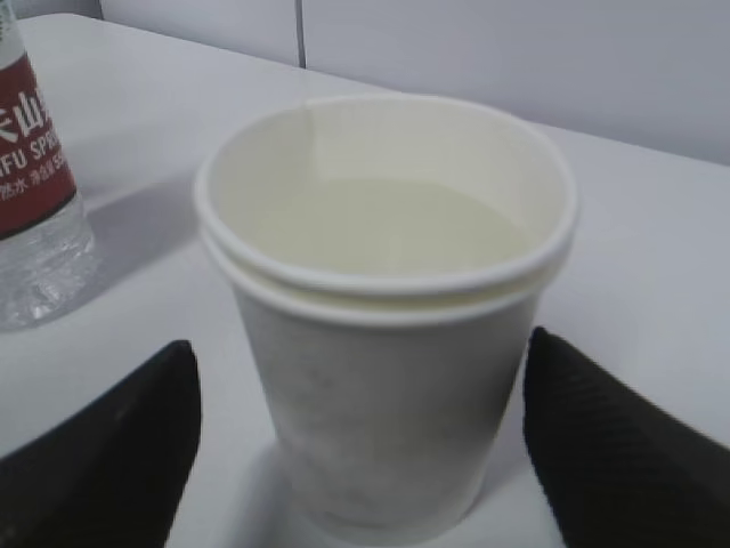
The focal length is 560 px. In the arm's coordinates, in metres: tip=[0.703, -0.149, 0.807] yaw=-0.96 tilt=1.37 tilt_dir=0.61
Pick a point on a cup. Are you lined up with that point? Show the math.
Cup: pixel (388, 320)
Spot straight below the gripper: (359, 488)
Error right in the image ≈ 0.003 m
Error up in the image ≈ -0.022 m (measured parallel to the ground, though from here the point appears above the landing spot)
Image right, in the arm's axes = (cos(yaw), sin(yaw)) = (cos(-0.96), sin(-0.96)) = (0.574, -0.819)
Image up, in the arm's axes = (-sin(yaw), cos(yaw)) = (0.819, 0.574)
Move = error right × image right + error up × image up = 0.003 × (0.574, -0.819) + (-0.022) × (0.819, 0.574) = (-0.016, -0.015) m
Goal = tip + move = (0.703, -0.149) + (-0.016, -0.015) = (0.687, -0.164) m
Distance to move = √((-0.016)² + (-0.015)²) = 0.022 m
Lined up (within 0.02 m)? 0.022 ≥ 0.02, so no
